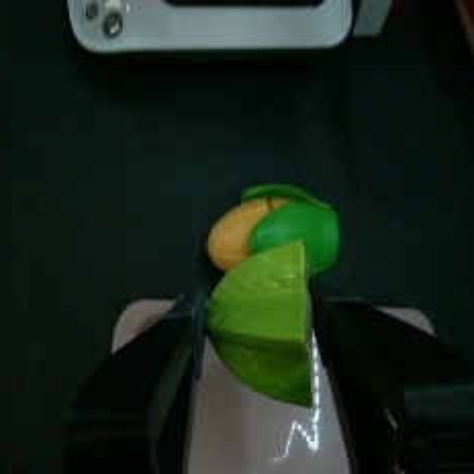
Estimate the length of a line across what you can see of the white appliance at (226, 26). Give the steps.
True size ≈ 16.3 cm
Edges: (72, 26), (350, 26)
Size in the image = 350 − 72 = 278 px
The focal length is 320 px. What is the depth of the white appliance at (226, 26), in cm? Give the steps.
Distance = focal length × true size ÷ size in the image = 320 × 16.3 ÷ 278 = 18.8 cm
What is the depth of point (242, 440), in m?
0.193
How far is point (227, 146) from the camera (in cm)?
21.6
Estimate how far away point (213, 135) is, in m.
0.215
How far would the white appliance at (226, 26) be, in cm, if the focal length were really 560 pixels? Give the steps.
Distance = focal length × true size ÷ size in the image = 560 × 16.3 ÷ 278 = 32.8 cm
